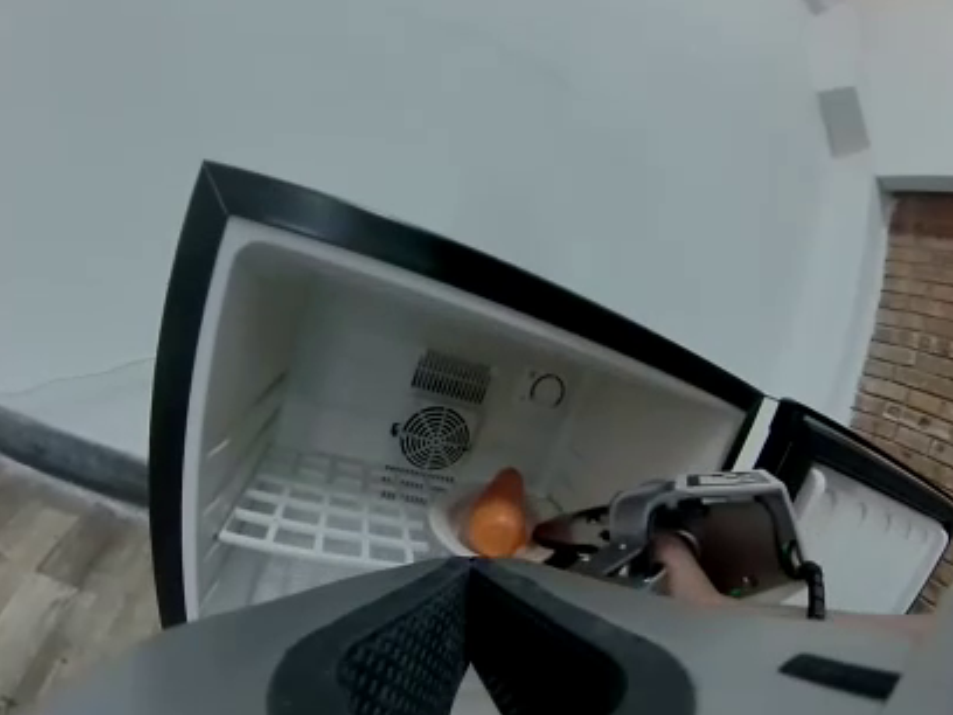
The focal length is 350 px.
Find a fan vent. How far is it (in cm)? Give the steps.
Location: (437, 433)
Opposite edges: (398, 438), (470, 438)
Span in pixels = 470 − 398 = 72 px
True span ≈ 8.5 cm
Depth = focal length × true span / span in pixels = 350 × 8.5 / 72 = 41.3 cm
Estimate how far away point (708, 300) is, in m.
0.670
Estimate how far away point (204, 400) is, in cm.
15.5
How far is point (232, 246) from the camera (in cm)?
13.7
